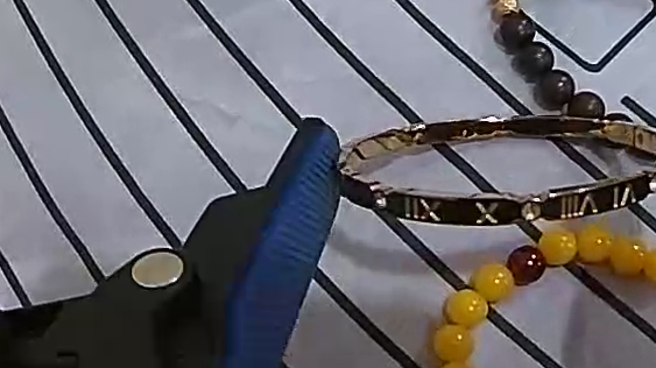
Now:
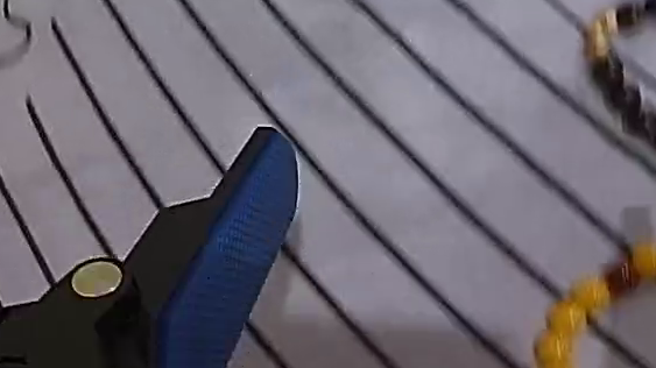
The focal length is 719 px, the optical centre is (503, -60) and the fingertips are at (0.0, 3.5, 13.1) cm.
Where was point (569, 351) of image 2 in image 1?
[469, 345]
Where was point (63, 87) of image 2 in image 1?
out of view
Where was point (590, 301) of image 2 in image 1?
[492, 290]
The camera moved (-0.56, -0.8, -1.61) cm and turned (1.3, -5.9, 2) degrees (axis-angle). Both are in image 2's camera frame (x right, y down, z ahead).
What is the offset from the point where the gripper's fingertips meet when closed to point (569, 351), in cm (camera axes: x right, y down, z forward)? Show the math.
Same point in image 1: (469, 345)
Lens distortion: too large to triangulate
Depth ≈ 13.6 cm
Right of the camera ≈ 1.4 cm
Down from the camera ≈ 8.8 cm
From the fingertips = (right, down, depth) − fingertips = (1.4, 8.8, 13.6) − (0.0, 3.5, 13.1) = (1.4, 5.3, 0.5) cm
Between the fingers? no
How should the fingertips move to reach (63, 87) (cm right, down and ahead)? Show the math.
Same point in image 1: out of view, so can't triangulate
Depth ≈ 17.2 cm
Right of the camera ≈ -12.4 cm
Down from the camera ≈ 4.2 cm
From the fingertips = (right, down, depth) − fingertips = (-12.4, 4.2, 17.2) − (0.0, 3.5, 13.1) = (-12.4, 0.7, 4.1) cm
Between the fingers? no
